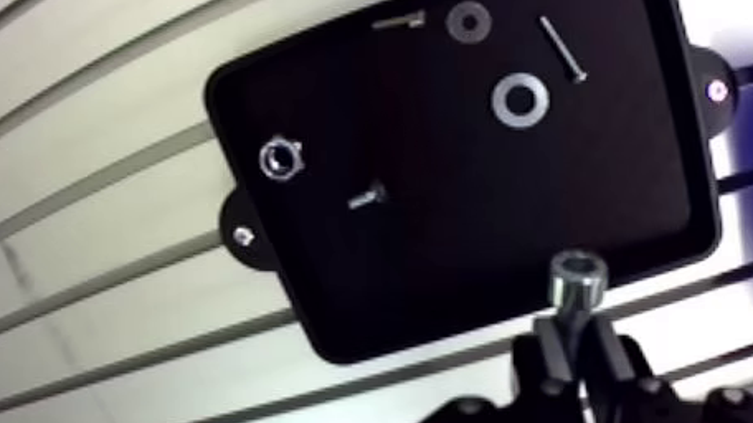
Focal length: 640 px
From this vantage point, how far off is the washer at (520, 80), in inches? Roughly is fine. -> 10 in
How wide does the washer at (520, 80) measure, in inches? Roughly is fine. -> 1 in
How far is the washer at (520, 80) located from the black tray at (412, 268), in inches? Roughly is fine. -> 4 in
